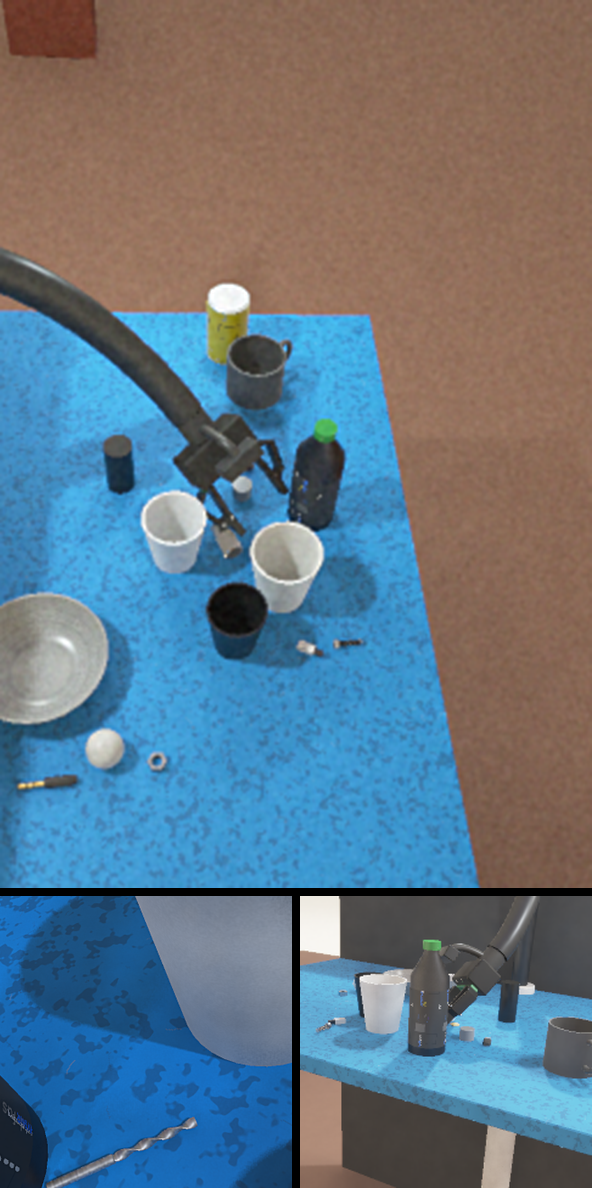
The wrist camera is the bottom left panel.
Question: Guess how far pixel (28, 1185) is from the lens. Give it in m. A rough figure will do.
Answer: Pixel (28, 1185) sits about 0.14 m away.

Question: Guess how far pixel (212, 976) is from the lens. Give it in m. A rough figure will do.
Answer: Pixel (212, 976) sits about 0.11 m away.

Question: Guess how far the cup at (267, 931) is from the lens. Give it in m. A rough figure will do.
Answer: The cup at (267, 931) sits about 0.09 m away.

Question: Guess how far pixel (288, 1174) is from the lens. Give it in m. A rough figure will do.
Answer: Pixel (288, 1174) sits about 0.14 m away.

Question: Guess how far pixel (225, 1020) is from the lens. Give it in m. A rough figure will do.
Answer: Pixel (225, 1020) sits about 0.13 m away.

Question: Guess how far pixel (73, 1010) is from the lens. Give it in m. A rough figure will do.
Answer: Pixel (73, 1010) sits about 0.19 m away.

